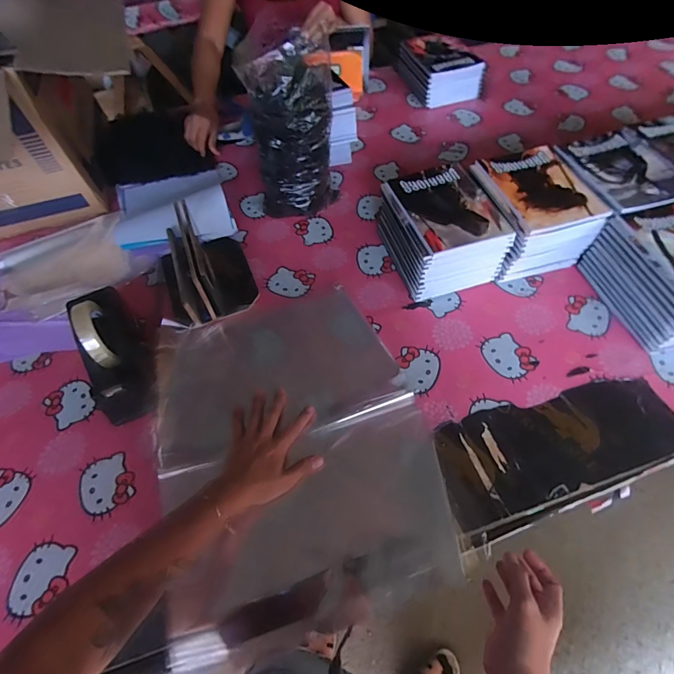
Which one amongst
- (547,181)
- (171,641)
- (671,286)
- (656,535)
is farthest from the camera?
(656,535)

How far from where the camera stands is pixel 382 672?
3.727ft

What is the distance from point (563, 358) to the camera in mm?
644

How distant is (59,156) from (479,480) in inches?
38.46

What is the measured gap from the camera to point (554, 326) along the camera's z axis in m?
0.679

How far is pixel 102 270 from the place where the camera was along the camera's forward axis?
805 mm

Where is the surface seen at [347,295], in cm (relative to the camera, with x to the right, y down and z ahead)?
(1.9, -7.9, 73.9)

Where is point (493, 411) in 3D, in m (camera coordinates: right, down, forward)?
(0.240, 0.115, 0.600)

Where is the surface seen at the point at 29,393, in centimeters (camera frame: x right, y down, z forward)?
(-51.8, 9.6, 65.8)

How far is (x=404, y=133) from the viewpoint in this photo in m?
1.027

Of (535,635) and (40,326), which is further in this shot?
(40,326)

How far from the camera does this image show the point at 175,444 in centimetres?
58.1

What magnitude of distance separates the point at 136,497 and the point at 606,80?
5.132 ft

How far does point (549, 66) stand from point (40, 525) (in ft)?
5.440

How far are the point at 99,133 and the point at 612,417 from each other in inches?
53.90

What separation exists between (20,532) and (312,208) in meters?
0.752

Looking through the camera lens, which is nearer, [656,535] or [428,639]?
[428,639]

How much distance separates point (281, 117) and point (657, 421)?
2.516ft

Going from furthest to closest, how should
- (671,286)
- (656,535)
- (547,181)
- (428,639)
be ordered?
(656,535) → (428,639) → (547,181) → (671,286)

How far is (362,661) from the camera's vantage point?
45.45 inches

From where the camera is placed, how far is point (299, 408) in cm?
61.8

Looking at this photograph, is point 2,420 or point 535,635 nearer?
point 535,635

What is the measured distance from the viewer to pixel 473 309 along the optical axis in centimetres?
70.9
